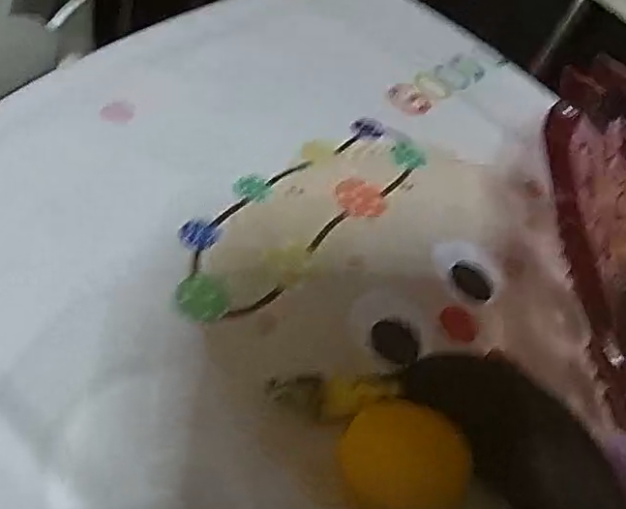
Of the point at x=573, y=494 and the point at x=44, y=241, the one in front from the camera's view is the point at x=573, y=494.
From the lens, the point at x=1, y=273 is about seventeen centimetres away.
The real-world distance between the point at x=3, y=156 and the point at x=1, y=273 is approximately five centimetres.
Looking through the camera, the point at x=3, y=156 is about twenty centimetres away.
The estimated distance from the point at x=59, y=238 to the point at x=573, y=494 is eighteen centimetres.
